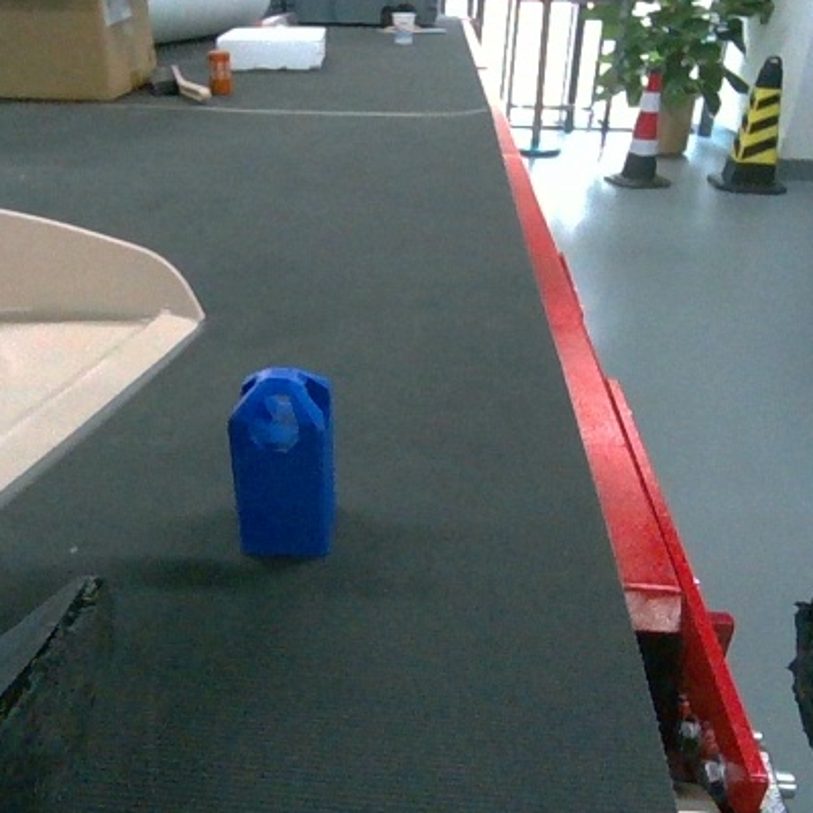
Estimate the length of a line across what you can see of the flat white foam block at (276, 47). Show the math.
True span ≈ 24.1 cm
Endpoints: (224, 49), (324, 47)
Apparent span = sqrt((324 - 224)^2 + (49 - 47)^2) = 100 px
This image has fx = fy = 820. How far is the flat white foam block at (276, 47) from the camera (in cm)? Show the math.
Distance from the camera = focal length * true span / apparent span = 820 * 24.1 / 100 = 197.6 cm
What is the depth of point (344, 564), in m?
0.423
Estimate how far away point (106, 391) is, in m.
0.329
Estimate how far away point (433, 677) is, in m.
0.360
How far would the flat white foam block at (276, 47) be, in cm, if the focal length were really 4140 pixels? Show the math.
Distance from the camera = focal length * true span / apparent span = 4140 * 24.1 / 100 = 997.7 cm
